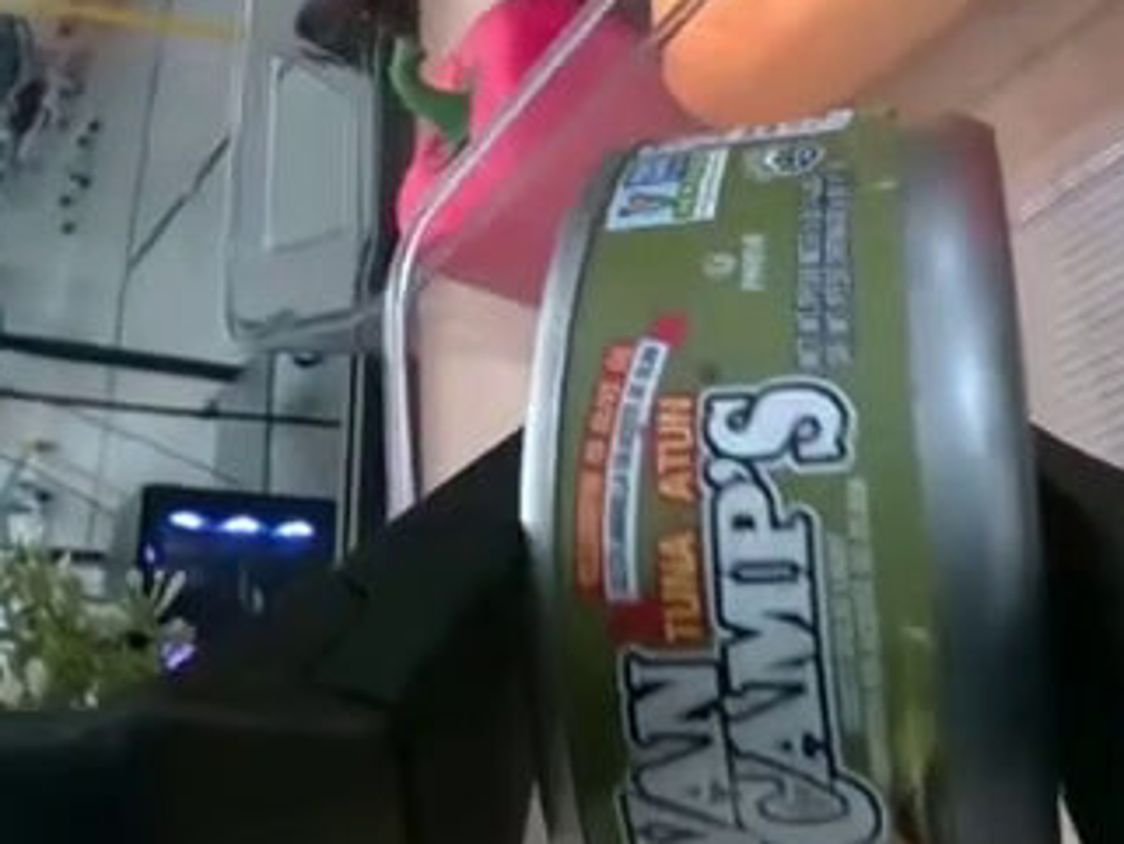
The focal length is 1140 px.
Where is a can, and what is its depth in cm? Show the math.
Pixel: (779, 509)
Edge pixels: (527, 522), (1034, 487)
Size in the image = sqrt((1034 - 527)^2 + (522 - 487)^2) = 508 px
Physical size ≈ 3.6 cm
Depth = focal length * physical size / size in the image = 1140 * 3.6 / 508 = 8.1 cm
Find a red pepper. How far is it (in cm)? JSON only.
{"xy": [600, 110], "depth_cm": 26.0}
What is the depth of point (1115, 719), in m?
0.08
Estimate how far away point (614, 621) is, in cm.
8.0
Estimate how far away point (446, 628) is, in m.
0.07
